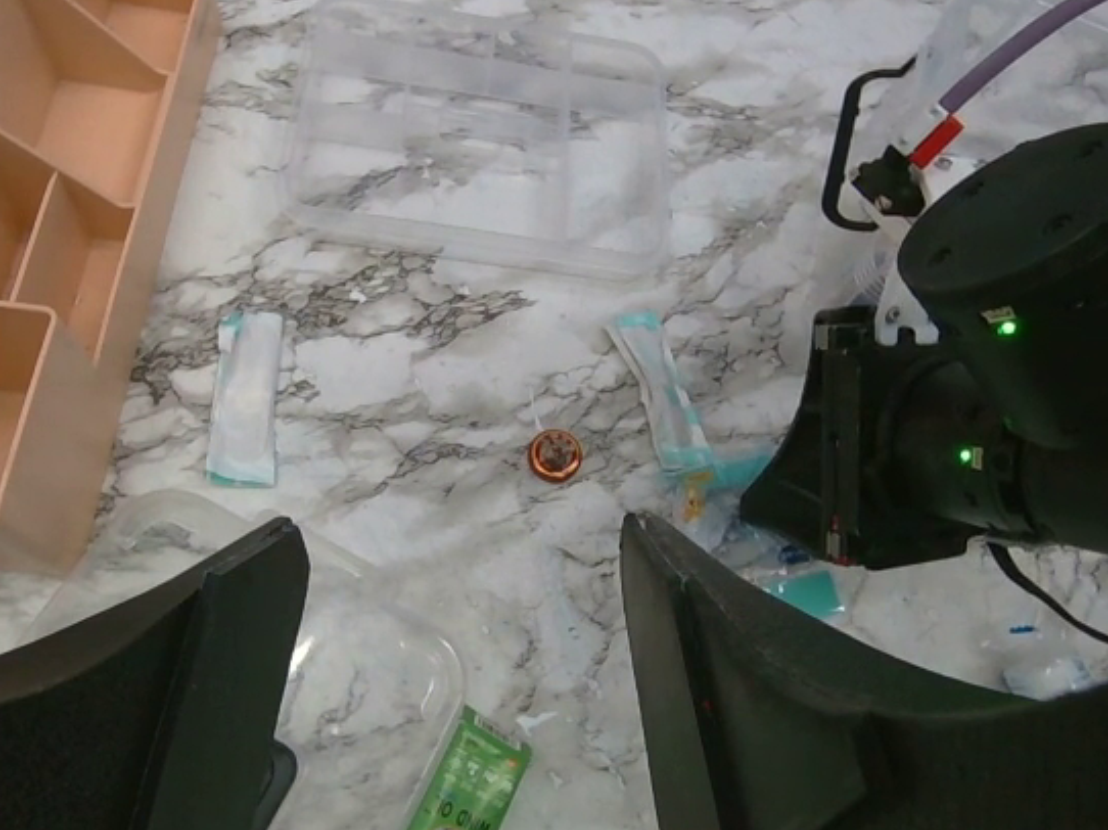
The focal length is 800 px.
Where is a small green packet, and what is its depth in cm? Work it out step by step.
Pixel: (454, 826)
Opposite edges: (430, 783), (504, 818)
Apparent size = √((504 − 430)² + (818 − 783)²) = 82 px
Actual size ≈ 3.2 cm
Distance from the camera = focal length × actual size / apparent size = 800 × 3.2 / 82 = 31.2 cm
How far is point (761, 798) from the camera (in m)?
0.073
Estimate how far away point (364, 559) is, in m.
0.364
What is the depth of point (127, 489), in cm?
35.9
